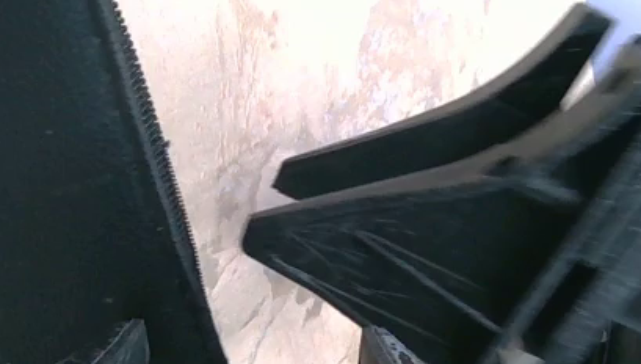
The depth of the point at (458, 347) is 7.6 inches.
The camera sees the point at (271, 36) at a depth of 11.4 inches.
The picture puts the point at (431, 46) at a depth of 15.4 inches.
In camera coordinates, the point at (240, 328) has a depth of 11.0 inches.
From the point at (458, 347) to the point at (240, 328) it is 4.5 inches.
The distance from the camera to the point at (11, 286) is 5.6 inches.
